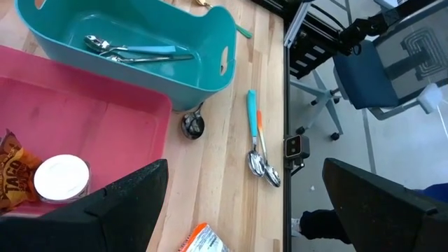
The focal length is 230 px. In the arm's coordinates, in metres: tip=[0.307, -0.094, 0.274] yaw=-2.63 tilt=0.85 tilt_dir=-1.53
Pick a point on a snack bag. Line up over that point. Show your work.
Snack bag: at (10, 174)
Going straight down, the gripper lands at: (147, 203)
Gap right in the picture ≈ -0.144 m
Gap up in the picture ≈ 0.017 m
Picture right, in the arm's axes = (cos(yaw), sin(yaw)) = (cos(-2.63), sin(-2.63)) = (-0.872, -0.490)
Picture up, in the arm's axes = (-sin(yaw), cos(yaw)) = (0.490, -0.872)
Move = gap right · picture right + gap up · picture up = -0.144 · (-0.872, -0.490) + 0.017 · (0.490, -0.872) = (0.134, 0.056) m
Goal = tip + move = (0.307, -0.094) + (0.134, 0.056) = (0.441, -0.038) m
Length of the move = √(0.134² + 0.056²) = 0.145 m
Lined up before the move (within 0.02 m)? 0.145 ≥ 0.02, so no
